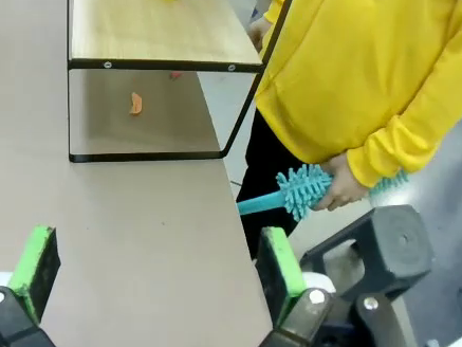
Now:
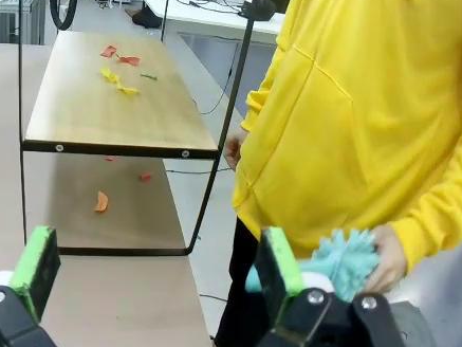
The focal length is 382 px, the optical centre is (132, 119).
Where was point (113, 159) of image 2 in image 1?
hidden
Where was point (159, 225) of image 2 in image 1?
[193, 128]
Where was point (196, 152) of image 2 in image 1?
[241, 66]
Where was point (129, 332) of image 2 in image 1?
[174, 238]
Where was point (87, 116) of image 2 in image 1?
[129, 27]
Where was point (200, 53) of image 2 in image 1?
out of view
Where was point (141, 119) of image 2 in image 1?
[183, 28]
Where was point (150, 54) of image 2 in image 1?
out of view
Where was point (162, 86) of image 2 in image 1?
out of view
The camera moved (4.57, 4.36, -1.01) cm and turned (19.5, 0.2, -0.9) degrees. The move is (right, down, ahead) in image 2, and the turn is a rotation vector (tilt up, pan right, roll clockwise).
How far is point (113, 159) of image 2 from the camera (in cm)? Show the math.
In image 1: hidden, so can't triangulate
Depth by eye: about 63.6 cm
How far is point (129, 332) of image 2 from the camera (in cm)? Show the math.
In image 1: (174, 238)
Lens distortion: too large to triangulate
Depth by eye: about 35.3 cm
